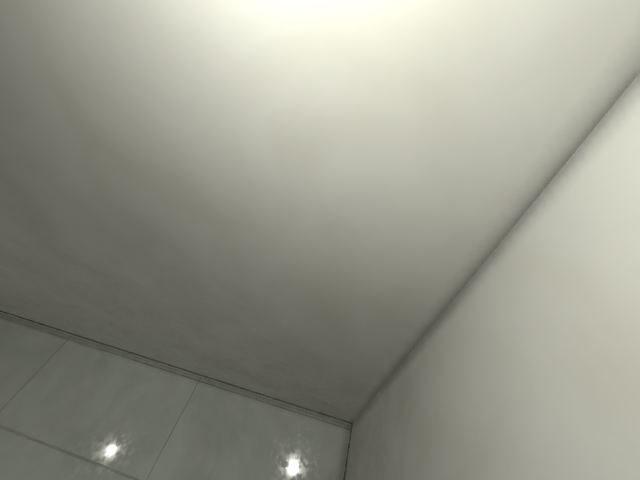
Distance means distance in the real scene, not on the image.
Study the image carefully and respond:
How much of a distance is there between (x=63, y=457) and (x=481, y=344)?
2.58m

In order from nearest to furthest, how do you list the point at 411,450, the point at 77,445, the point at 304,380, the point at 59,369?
1. the point at 411,450
2. the point at 304,380
3. the point at 77,445
4. the point at 59,369

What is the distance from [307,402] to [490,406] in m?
1.64

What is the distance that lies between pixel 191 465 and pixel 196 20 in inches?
90.65

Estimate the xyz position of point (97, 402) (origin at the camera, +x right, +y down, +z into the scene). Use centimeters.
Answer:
(-160.2, 117.0, 190.5)

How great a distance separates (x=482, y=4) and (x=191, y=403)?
246.8cm

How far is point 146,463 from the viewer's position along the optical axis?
169.7 cm

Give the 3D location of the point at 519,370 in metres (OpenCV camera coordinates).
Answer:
(0.294, 0.192, 0.389)

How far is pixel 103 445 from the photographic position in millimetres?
1745

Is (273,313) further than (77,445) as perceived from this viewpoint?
No

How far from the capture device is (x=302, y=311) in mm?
920

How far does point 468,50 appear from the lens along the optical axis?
333mm

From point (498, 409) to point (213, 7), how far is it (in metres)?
0.73

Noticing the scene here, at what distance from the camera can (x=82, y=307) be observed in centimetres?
157.8

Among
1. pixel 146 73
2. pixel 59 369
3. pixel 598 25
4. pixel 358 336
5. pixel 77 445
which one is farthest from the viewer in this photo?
pixel 59 369

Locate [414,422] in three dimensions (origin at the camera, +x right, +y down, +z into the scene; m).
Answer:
(0.266, 0.514, 0.745)

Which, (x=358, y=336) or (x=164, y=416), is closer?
(x=358, y=336)

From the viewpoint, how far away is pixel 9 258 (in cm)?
130.2

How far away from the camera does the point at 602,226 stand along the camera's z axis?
0.31 meters

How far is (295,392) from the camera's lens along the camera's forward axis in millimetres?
1699

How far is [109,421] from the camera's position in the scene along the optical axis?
1834 mm

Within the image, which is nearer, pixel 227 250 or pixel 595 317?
pixel 595 317

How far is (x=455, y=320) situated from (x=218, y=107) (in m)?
0.69
